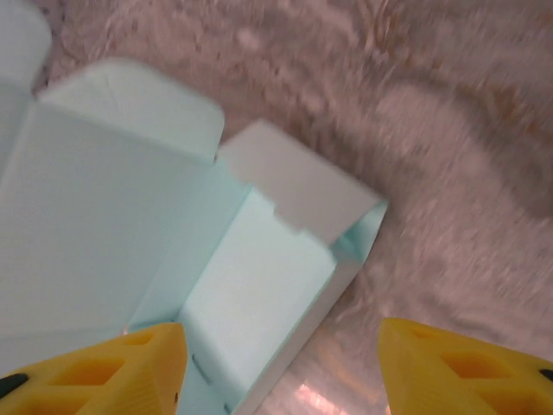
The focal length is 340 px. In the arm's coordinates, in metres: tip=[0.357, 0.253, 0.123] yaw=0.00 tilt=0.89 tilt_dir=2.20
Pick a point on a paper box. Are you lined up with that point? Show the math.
Paper box: pixel (133, 231)
Going straight down, the gripper lands at: (400, 312)
Gap right in the picture ≈ -0.134 m
Gap up in the picture ≈ 0.048 m
Picture right, in the arm's axes = (cos(yaw), sin(yaw)) = (cos(0.00), sin(0.00)) = (1.000, 0.000)
Picture up, in the arm's axes = (-sin(yaw), cos(yaw)) = (0.000, 1.000)
Move = gap right × picture right + gap up × picture up = -0.134 × (1.000, 0.000) + 0.048 × (0.000, 1.000) = (-0.134, 0.048) m
Target = tip + move = (0.357, 0.253) + (-0.134, 0.048) = (0.223, 0.301) m
Distance to move = √((-0.134)² + 0.048²) = 0.142 m
Lined up (within 0.02 m)? 0.142 ≥ 0.02, so no
